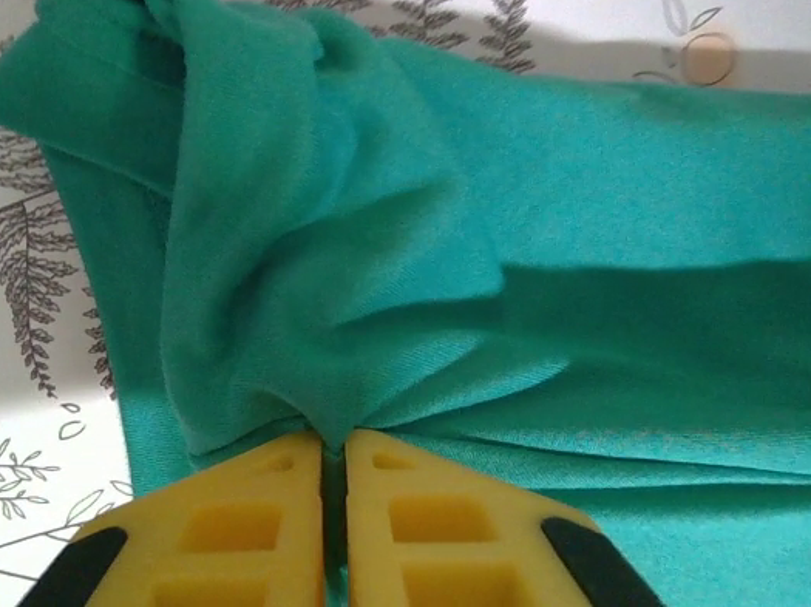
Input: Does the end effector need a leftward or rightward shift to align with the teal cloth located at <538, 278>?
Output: I'd say right.
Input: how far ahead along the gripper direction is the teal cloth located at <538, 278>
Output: Estimated 0.030 m.
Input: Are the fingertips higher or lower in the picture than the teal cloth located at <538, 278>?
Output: In the picture, the fingertips appear lower than the teal cloth located at <538, 278>.
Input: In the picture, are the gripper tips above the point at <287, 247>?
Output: No.
